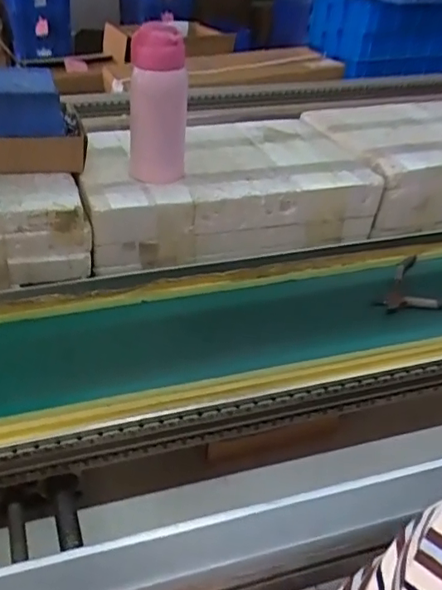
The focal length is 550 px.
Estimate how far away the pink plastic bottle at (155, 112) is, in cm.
75.4
